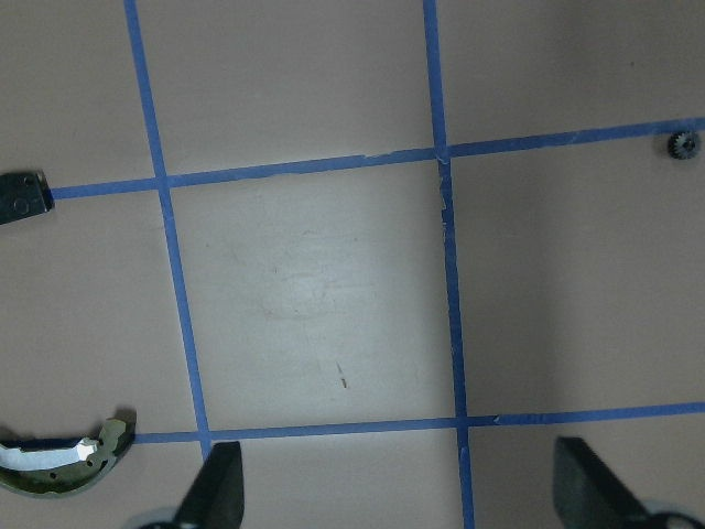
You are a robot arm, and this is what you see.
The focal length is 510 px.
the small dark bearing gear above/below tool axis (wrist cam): 125 millimeters up
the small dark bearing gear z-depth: 394 millimeters
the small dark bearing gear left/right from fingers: 240 millimeters right
